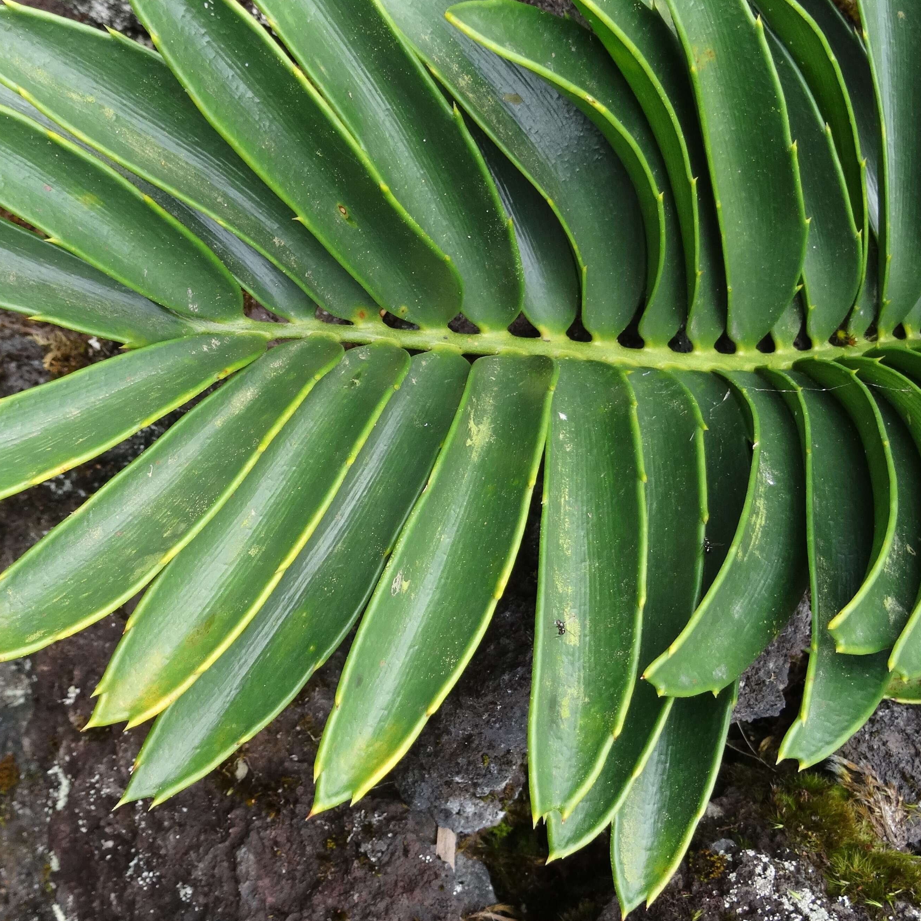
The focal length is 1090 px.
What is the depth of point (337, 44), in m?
0.289
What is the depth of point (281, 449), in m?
0.299
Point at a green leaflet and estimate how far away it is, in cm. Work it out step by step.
Location: (662, 590)
Endpoints: (587, 843), (678, 380)
Span in pixels = sqrt((678 - 587)^2 + (843 - 380)^2) = 472 px
Real span ≈ 12.7 cm
Distance from the camera = focal length * real span / span in pixels = 1090 * 12.7 / 472 = 29.3 cm
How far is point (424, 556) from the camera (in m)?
0.288
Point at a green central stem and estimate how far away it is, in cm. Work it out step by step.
Location: (552, 344)
Endpoints: (198, 325), (916, 339)
Span in pixels = sqrt((916 - 198)^2 + (339 - 325)^2) = 718 px
Real span ≈ 21.3 cm
Distance from the camera = focal length * real span / span in pixels = 1090 * 21.3 / 718 = 32.3 cm
